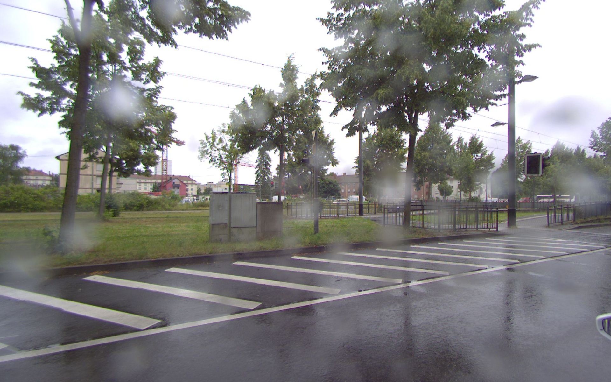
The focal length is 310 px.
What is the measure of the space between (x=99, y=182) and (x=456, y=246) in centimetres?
1657

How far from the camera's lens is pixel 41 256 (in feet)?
20.0

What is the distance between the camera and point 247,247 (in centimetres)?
733

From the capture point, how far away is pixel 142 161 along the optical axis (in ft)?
91.8

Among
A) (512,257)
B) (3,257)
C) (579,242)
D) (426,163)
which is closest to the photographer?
(3,257)

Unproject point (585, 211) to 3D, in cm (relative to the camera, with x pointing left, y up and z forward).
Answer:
(-1593, -102, 1796)

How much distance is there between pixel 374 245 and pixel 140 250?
228 inches

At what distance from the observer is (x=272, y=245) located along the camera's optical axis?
7530mm

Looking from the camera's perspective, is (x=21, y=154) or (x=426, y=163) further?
(x=21, y=154)

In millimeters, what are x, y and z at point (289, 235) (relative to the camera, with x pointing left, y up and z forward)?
(545, -1235, 9524)

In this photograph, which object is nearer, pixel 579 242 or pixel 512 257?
pixel 512 257

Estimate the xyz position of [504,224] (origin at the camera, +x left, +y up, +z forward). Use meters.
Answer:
(-9.24, -1.41, 14.69)

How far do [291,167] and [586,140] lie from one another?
25.4m

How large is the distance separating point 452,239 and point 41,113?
1784cm

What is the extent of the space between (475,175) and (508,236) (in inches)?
1773

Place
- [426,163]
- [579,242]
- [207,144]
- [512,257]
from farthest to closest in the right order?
[426,163] > [207,144] > [579,242] > [512,257]

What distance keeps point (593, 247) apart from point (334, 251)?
738 centimetres

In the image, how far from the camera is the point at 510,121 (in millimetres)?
14895

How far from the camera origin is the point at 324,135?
35305 mm

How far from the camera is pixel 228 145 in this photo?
29485mm

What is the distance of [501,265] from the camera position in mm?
6695

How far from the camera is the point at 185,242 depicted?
8.19 metres

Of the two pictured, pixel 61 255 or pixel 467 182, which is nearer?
pixel 61 255
